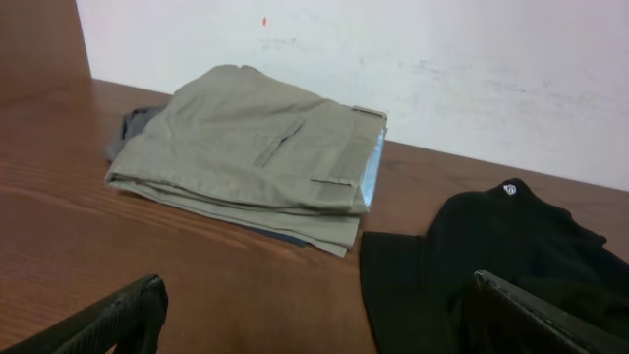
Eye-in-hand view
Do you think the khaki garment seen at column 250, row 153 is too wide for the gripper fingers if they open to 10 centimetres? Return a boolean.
true

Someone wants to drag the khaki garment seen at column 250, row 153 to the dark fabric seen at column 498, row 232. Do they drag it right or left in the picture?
right

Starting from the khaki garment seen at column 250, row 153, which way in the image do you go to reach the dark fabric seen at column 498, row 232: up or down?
down

